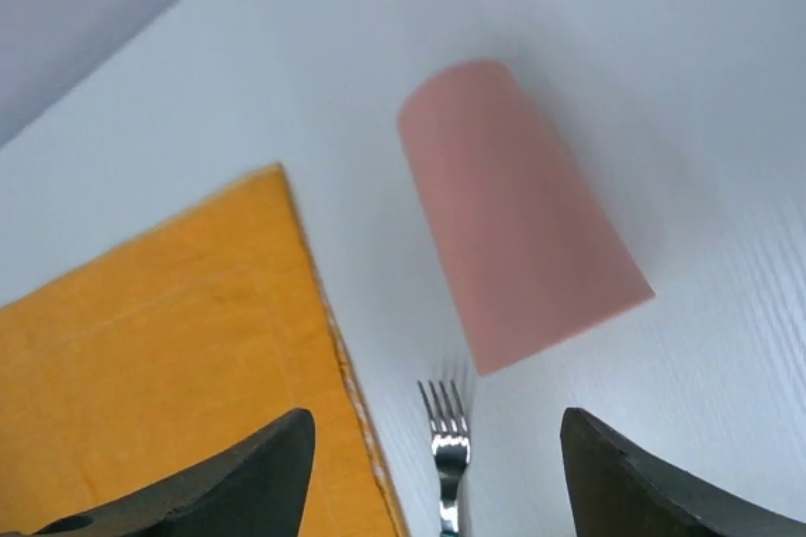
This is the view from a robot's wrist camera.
Operator: Which is at less depth: the fork or the orange Mickey Mouse placemat?
Robot: fork
Operator: I'm curious how long the pink cup is. Use inches. Leave out the unit.
Robot: 6.0
Operator: How wide is the pink cup where the fingers would close on it? Use inches. Leave out the unit.
Robot: 3.3
Operator: Measure how far the pink cup at pixel [511, 179] and the fork at pixel [448, 422] are from each other. Use inches. Leave out the unit.
Robot: 5.7
